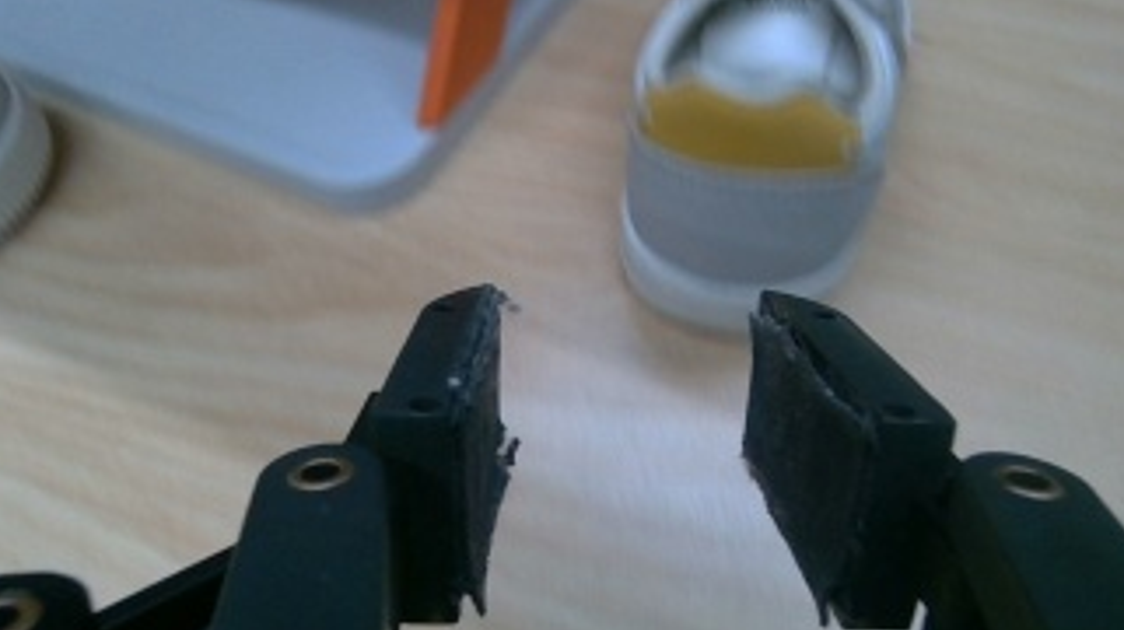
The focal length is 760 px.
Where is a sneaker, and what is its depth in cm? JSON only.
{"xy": [779, 40], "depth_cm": 16.7}
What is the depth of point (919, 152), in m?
0.230
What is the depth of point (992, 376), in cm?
18.9
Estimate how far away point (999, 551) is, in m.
0.061
